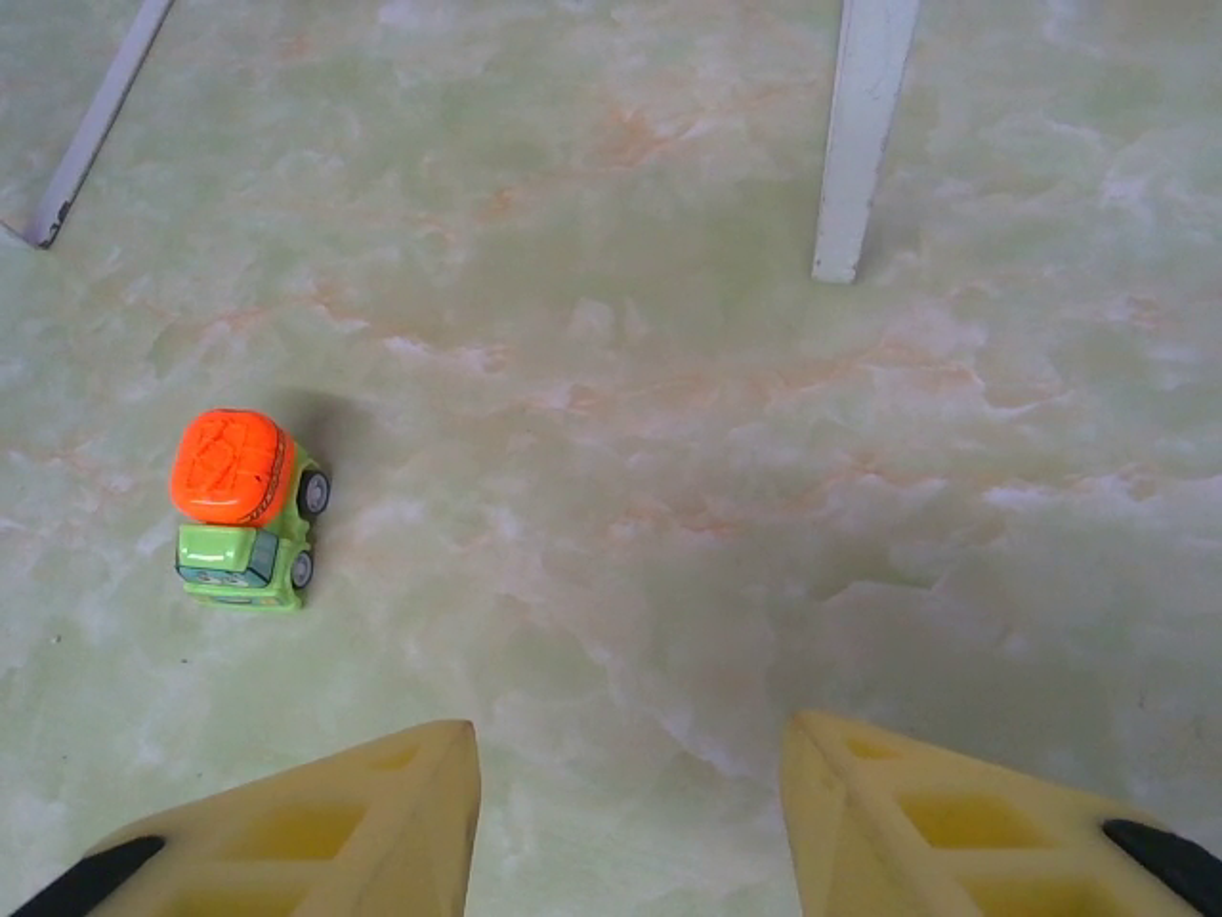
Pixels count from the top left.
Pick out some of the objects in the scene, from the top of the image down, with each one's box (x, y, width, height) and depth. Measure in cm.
white metal leg: [813, 0, 107, 283]; 13.6 cm
white metal leg: [23, 0, 151, 248]; 26.9 cm
green orange toy truck: [170, 409, 160, 202]; 18.4 cm

